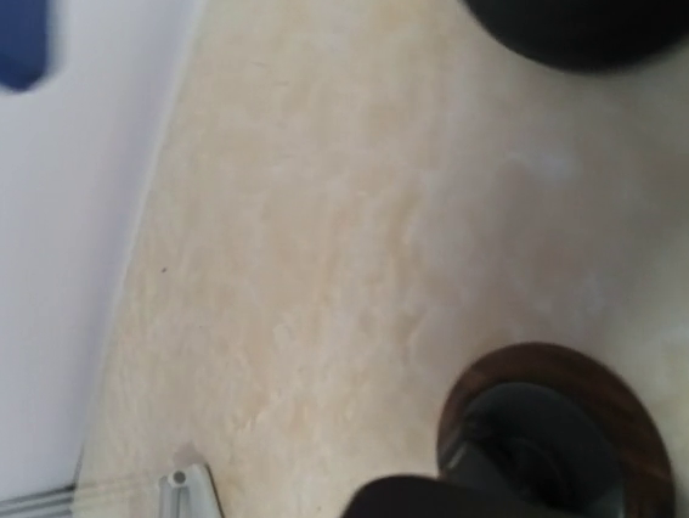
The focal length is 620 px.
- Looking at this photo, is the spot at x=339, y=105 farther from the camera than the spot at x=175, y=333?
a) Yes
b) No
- b)
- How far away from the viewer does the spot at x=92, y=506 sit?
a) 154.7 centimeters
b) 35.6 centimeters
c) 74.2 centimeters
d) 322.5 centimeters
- c)
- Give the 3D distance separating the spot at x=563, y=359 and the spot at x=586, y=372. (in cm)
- 0.9 centimeters.
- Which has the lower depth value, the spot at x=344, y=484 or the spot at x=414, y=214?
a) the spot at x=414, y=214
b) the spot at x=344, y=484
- a)
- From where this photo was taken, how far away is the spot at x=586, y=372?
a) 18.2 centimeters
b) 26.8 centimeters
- a)
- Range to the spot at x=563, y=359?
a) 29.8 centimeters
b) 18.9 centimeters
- b)
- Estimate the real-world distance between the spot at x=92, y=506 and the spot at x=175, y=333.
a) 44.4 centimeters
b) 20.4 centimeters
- a)
